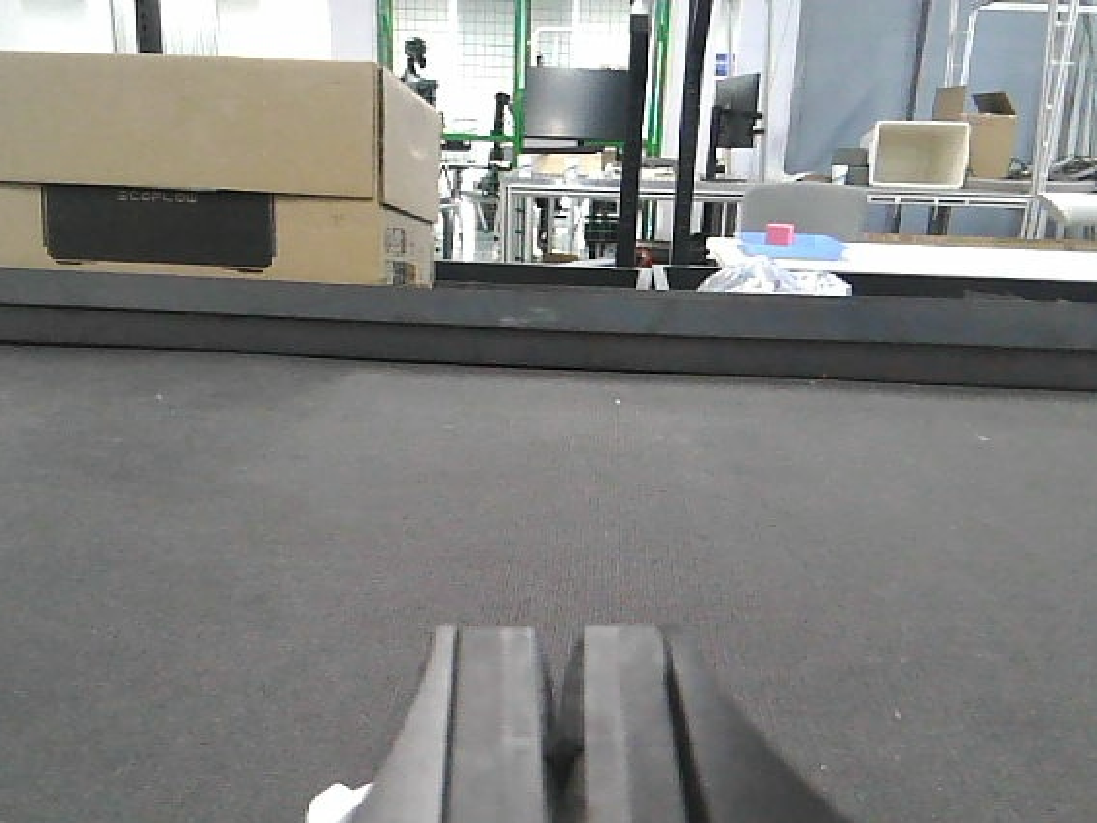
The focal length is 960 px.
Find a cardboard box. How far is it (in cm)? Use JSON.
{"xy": [106, 164], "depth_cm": 99.0}
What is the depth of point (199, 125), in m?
0.974
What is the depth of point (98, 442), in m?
0.732
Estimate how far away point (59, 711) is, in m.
0.402
